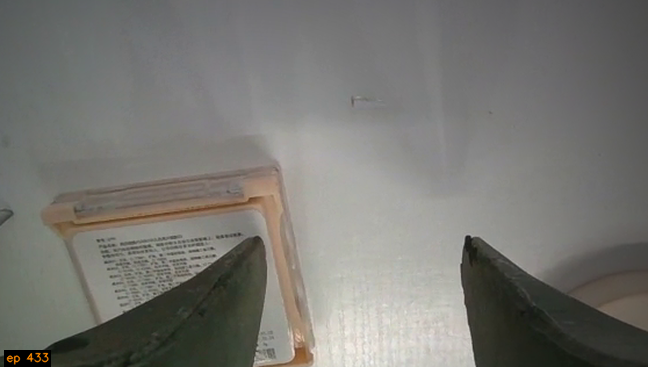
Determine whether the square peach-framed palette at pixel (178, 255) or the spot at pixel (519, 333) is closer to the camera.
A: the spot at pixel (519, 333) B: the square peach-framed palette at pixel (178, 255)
A
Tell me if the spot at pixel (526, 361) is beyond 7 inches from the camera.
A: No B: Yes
A
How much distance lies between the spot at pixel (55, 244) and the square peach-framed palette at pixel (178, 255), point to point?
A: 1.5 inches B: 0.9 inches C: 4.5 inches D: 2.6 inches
A
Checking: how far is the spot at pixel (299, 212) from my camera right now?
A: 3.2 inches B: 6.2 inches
B
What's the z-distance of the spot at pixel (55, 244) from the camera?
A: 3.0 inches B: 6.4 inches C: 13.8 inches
B
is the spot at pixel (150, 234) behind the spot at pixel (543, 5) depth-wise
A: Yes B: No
A
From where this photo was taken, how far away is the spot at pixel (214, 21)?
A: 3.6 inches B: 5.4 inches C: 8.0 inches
B
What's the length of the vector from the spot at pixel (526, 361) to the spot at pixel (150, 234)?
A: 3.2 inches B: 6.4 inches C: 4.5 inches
C
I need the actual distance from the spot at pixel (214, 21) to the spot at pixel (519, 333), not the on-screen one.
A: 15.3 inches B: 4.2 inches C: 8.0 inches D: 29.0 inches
B
